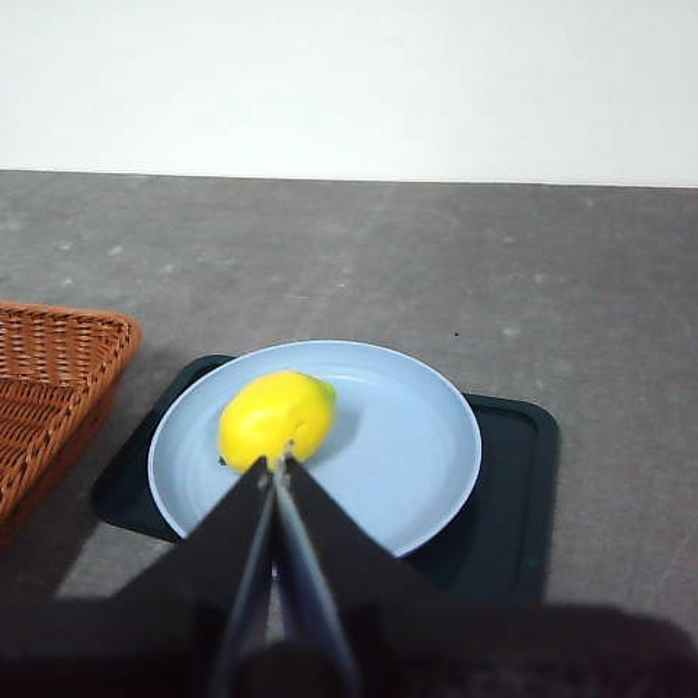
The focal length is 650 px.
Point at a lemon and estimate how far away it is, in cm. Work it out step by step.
Pixel: (284, 410)
Edges: (220, 420), (332, 420)
Apparent span = 332 − 220 = 112 px
Actual span ≈ 6.7 cm
Distance = focal length × actual span / apparent span = 650 × 6.7 / 112 = 38.9 cm
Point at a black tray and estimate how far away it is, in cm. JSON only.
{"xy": [487, 553], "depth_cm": 34.7}
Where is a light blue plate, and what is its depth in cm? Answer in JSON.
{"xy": [397, 461], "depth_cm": 40.1}
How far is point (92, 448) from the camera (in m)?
0.455
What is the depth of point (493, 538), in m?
0.354
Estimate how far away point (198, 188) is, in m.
0.807
